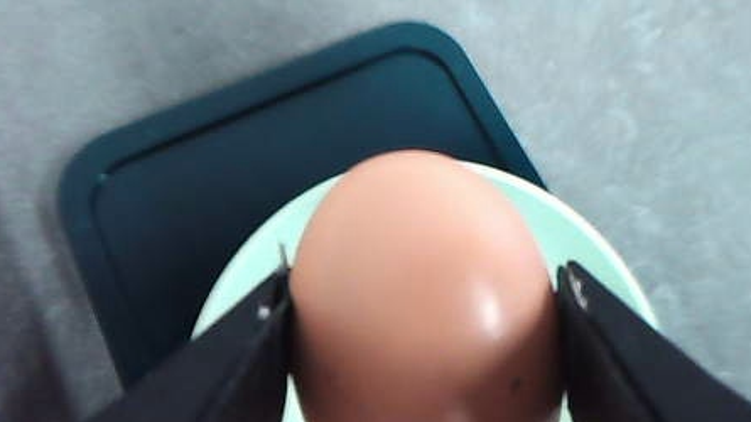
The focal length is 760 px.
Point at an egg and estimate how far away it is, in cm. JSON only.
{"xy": [429, 372], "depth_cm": 9.9}
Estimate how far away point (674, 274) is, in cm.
30.3
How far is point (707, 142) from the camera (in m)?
0.331
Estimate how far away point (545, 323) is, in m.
0.109
